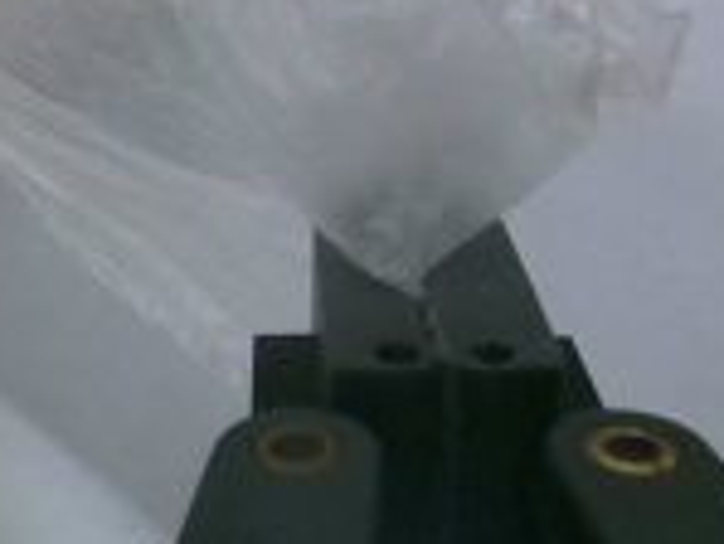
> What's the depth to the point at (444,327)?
about 8.7 cm
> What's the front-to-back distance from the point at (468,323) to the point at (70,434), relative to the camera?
about 8.2 cm
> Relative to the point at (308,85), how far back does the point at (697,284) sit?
about 6.9 cm
